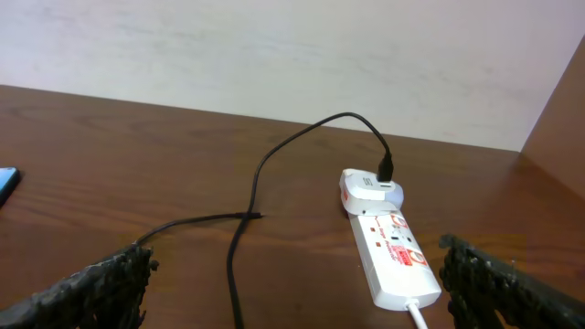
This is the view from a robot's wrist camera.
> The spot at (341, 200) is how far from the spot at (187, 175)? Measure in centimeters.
21.1 centimetres
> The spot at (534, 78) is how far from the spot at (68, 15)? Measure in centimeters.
84.8 centimetres
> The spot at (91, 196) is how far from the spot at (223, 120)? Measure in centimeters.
27.5 centimetres
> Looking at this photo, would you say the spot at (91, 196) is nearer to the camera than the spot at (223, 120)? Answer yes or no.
yes
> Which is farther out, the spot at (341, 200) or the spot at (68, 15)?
the spot at (68, 15)
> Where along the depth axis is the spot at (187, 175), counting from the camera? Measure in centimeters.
40.4 centimetres
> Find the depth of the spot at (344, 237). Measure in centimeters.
34.2 centimetres
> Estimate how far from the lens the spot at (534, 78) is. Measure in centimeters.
54.9 centimetres
